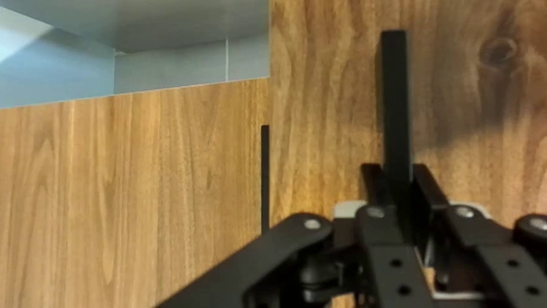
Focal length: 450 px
Distance to the surface at (186, 236) exceeds distance to the black bar handle located at (394, 92) by how much? -> 30.1 centimetres
Distance to the surface at (48, 27) exceeds distance to the surface at (34, 123) by how much? -> 28.2 centimetres
Distance to the surface at (210, 156) exceeds distance to the surface at (348, 289) by how much? -> 32.5 centimetres
Distance to the surface at (122, 89) exceeds distance to the surface at (156, 217) by how much? -> 46.3 centimetres
